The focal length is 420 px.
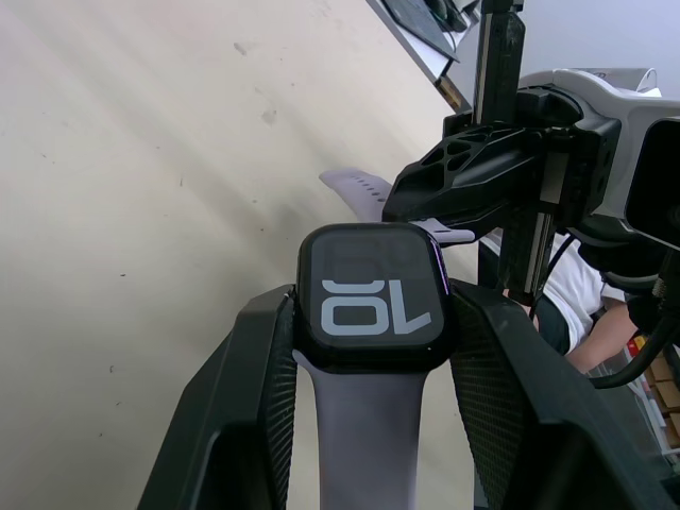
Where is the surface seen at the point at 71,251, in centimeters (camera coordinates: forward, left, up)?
(14.0, 9.0, 0.1)

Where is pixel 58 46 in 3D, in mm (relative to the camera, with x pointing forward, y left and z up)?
(179, 120, 90)

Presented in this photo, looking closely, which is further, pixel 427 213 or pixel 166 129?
pixel 166 129

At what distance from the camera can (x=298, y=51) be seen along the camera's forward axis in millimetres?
342

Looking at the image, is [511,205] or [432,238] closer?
[432,238]

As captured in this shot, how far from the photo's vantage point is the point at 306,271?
0.097 m

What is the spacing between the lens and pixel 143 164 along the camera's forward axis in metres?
0.181

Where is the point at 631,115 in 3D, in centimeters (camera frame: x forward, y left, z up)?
(14.8, -10.6, 5.0)

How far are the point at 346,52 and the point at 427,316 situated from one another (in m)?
0.400

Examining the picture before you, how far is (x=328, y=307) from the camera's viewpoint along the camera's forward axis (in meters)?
0.090

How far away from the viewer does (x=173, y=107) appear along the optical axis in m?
0.211

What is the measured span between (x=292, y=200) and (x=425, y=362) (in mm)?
169

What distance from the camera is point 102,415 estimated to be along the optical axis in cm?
12.3

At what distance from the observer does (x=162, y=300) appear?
0.507ft

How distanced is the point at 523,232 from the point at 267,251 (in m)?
0.116

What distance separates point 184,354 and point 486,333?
115 millimetres

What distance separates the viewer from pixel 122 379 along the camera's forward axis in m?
0.132

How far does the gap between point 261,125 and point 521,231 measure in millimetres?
166

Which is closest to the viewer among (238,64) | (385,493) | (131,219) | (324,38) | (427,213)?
(385,493)

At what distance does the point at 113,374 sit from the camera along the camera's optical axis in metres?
0.131

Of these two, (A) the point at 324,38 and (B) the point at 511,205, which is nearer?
(B) the point at 511,205

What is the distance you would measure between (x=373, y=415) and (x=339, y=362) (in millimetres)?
15

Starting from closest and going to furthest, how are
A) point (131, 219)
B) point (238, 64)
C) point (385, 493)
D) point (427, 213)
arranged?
point (385, 493) → point (427, 213) → point (131, 219) → point (238, 64)
